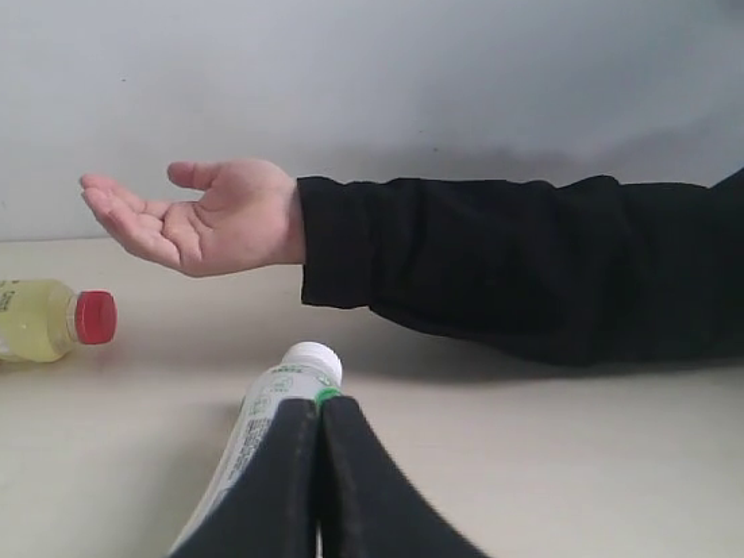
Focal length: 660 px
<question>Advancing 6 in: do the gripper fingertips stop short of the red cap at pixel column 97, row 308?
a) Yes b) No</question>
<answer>a) Yes</answer>
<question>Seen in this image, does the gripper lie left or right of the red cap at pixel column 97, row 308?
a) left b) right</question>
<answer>b) right</answer>
